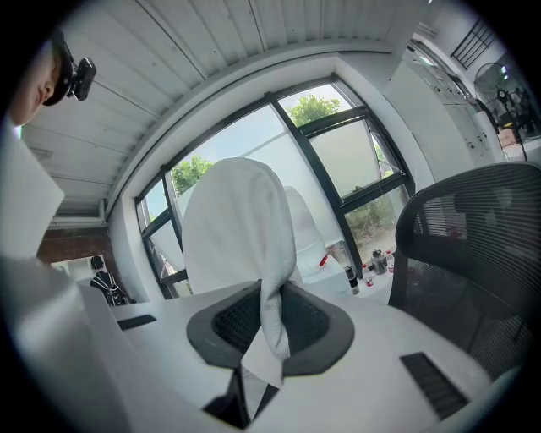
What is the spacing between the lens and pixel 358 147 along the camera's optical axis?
1.13 metres

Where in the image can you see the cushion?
(241, 228)

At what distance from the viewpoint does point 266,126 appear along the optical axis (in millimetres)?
1242

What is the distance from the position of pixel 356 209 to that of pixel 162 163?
2498mm

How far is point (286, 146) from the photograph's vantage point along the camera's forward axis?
1.21m

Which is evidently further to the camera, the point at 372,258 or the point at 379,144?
the point at 379,144

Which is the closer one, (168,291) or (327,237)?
(327,237)

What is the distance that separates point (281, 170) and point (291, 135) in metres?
0.37

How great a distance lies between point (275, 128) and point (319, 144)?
0.50 m

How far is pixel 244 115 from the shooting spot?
49.95 inches

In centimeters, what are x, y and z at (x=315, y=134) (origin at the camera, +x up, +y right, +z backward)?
(85.9, 44.3, -115.2)

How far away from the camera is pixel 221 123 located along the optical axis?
1.30m

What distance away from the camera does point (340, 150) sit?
3.796 ft

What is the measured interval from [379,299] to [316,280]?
736mm

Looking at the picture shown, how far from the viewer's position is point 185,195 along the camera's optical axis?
142.5 cm

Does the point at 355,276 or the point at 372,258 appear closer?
the point at 355,276

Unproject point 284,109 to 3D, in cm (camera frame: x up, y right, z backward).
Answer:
(125.6, 13.3, -121.7)

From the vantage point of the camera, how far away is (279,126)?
3.997 ft
